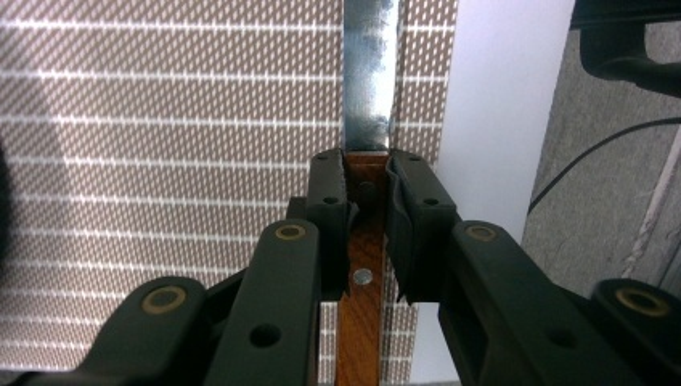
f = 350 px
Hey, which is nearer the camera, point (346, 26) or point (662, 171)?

point (346, 26)

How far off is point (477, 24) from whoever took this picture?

4 inches

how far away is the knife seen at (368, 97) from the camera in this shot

4 inches

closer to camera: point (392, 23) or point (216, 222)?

point (392, 23)

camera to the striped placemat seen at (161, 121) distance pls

4 inches

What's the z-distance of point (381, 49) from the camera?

4 inches

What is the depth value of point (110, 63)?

4 inches

